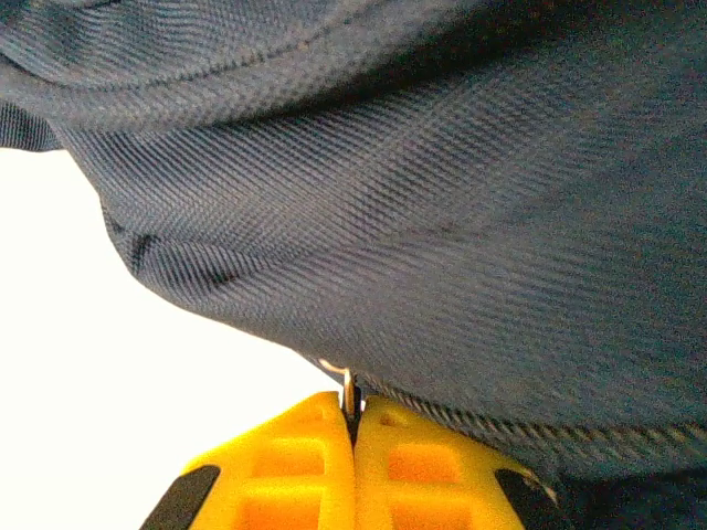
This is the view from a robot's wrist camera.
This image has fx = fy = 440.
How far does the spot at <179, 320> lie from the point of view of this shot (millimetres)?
145
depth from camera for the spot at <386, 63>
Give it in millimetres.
60
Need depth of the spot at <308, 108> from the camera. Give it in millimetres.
68
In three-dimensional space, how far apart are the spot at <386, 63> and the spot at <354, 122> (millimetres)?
9
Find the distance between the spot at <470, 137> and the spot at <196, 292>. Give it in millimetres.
54
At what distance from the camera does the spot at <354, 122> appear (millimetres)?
66
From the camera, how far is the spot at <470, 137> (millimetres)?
61
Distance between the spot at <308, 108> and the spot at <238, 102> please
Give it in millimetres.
11
